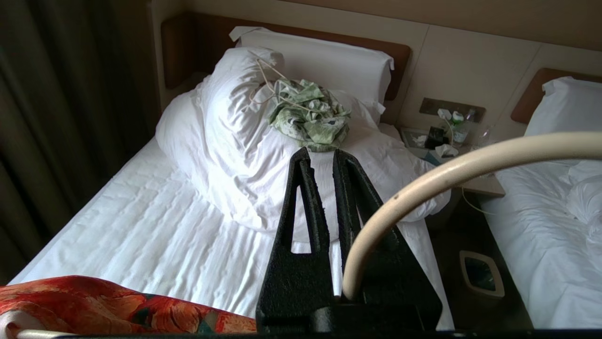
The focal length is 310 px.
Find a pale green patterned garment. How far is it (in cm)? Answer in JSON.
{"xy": [316, 126], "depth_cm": 92.5}
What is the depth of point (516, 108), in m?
1.617
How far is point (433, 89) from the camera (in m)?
1.619
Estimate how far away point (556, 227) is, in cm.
118.2
